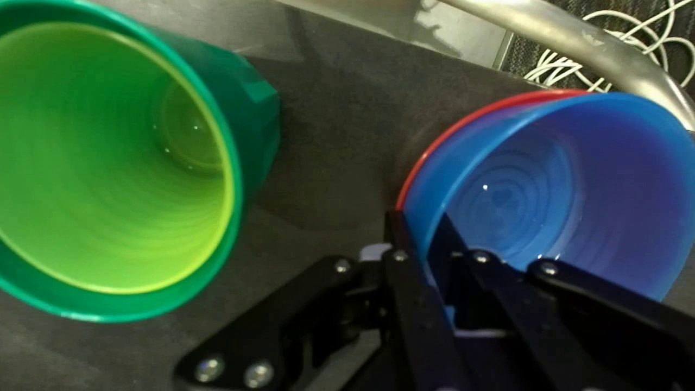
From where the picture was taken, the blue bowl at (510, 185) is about 20.9 cm away.
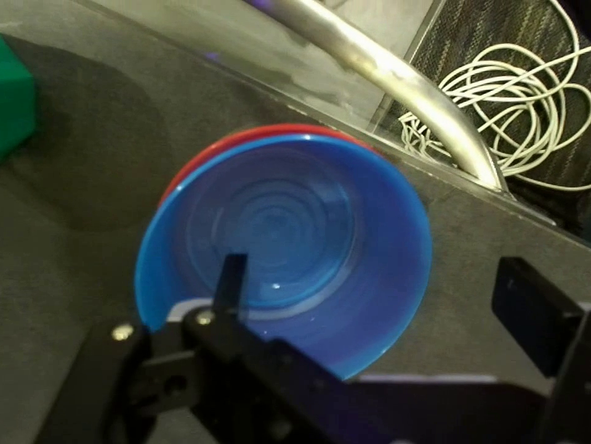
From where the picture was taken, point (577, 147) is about 114.4 cm away.
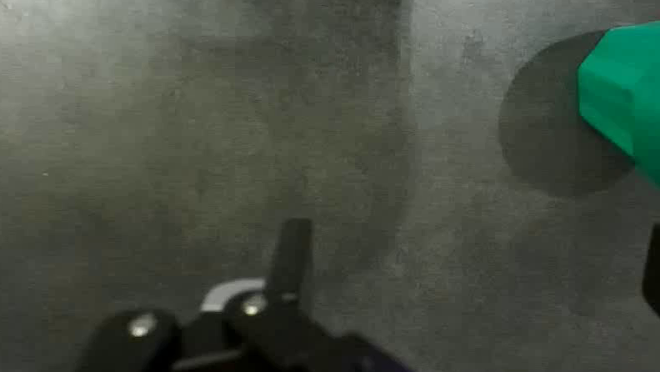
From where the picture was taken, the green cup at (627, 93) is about 25.3 cm away.
